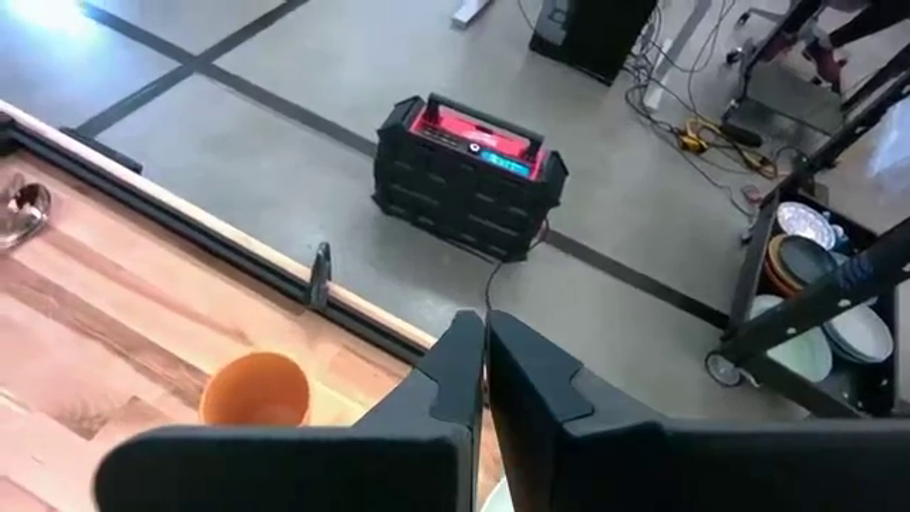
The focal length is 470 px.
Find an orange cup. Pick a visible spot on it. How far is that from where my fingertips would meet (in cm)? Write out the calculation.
Where the fingertips would meet: pixel (497, 331), depth ≈ 10.9 cm
Orange cup: pixel (258, 390), depth ≈ 38.3 cm
Forward = object depth - fingertip depth = 38.3 - 10.9 = 27.4 cm
Right of the fingertips ≈ -17.2 cm
Down from the fingertips ≈ 9.6 cm
Straight-line distance = √(forward² + right² + down²) = √(27.4² + (-17.2)² + 9.6²) = 33.7 cm
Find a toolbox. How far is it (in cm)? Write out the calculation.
Pixel: (469, 175)
Opposite edges: (379, 143), (549, 208)
Span in pixels = √((549 - 379)² + (208 - 143)²) = 182 px
True span ≈ 51.4 cm
Distance from the camera = focal length · true span / span in pixels = 470 · 51.4 / 182 = 132.7 cm
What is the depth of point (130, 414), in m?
0.411
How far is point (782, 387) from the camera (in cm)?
128.5
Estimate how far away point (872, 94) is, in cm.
226.7
